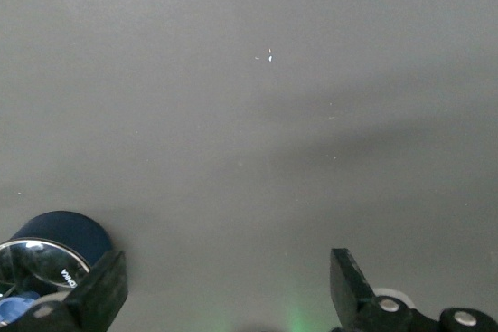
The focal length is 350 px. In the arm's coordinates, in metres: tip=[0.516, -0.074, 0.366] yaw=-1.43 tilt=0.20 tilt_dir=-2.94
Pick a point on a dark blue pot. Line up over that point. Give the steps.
Dark blue pot: pixel (49, 249)
Where the gripper would land: (240, 109)
Error right in the image ~ -0.273 m
Error up in the image ~ -0.176 m
Image right, in the arm's axes = (cos(yaw), sin(yaw)) = (cos(-1.43), sin(-1.43)) = (0.140, -0.990)
Image up, in the arm's axes = (-sin(yaw), cos(yaw)) = (0.990, 0.140)
Move = error right * image right + error up * image up = -0.273 * (0.140, -0.990) + (-0.176) * (0.990, 0.140) = (-0.212, 0.246) m
Goal = tip + move = (0.516, -0.074) + (-0.212, 0.246) = (0.304, 0.172) m
Distance to move = sqrt((-0.212)**2 + 0.246**2) = 0.325 m
Lined up before moving (within 0.02 m)? 0.325 >= 0.02, so no
